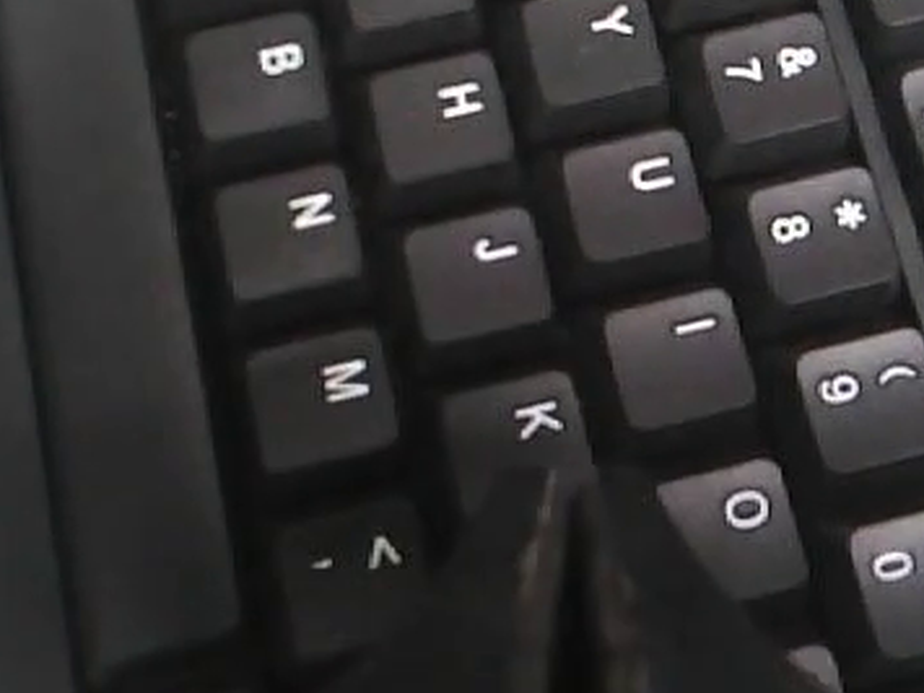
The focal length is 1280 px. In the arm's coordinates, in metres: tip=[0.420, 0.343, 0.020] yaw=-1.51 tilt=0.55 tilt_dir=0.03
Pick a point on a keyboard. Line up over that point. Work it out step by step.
Keyboard: at (478, 86)
Spot straight below the gripper: (565, 615)
Offset right in the picture ≈ -0.012 m
Offset up in the picture ≈ 0.058 m
Picture right, in the arm's axes = (cos(yaw), sin(yaw)) = (cos(-1.51), sin(-1.51)) = (0.061, -0.998)
Picture up, in the arm's axes = (-sin(yaw), cos(yaw)) = (0.998, 0.061)
Move = offset right * picture right + offset up * picture up = -0.012 * (0.061, -0.998) + 0.058 * (0.998, 0.061) = (0.057, 0.016) m
Goal = tip + move = (0.420, 0.343) + (0.057, 0.016) = (0.477, 0.359) m
Length of the move = sqrt(0.057^2 + 0.016^2) = 0.059 m
Lined up before moving (within 0.02 m)? 0.059 >= 0.02, so no
